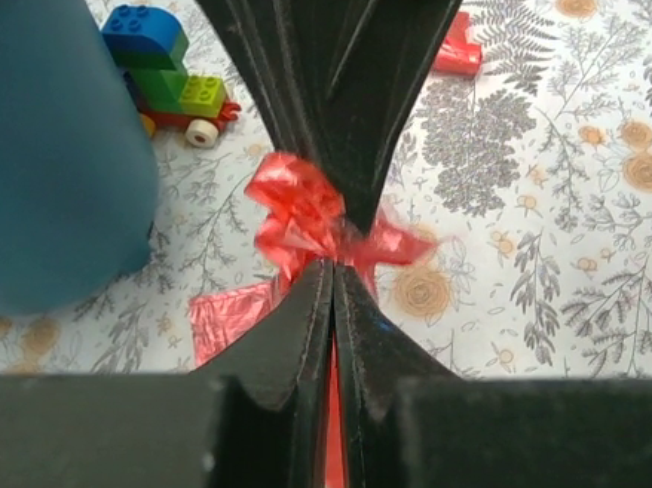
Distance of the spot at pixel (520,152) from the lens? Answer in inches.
19.8 inches
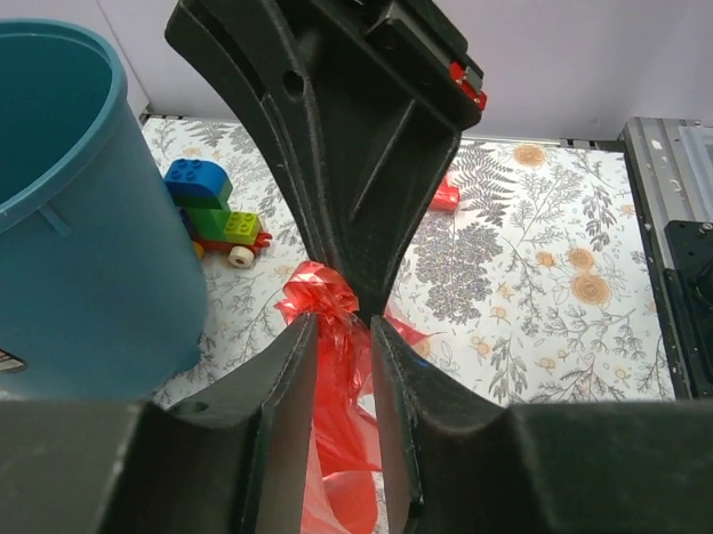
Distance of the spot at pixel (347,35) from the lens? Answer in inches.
5.5 inches
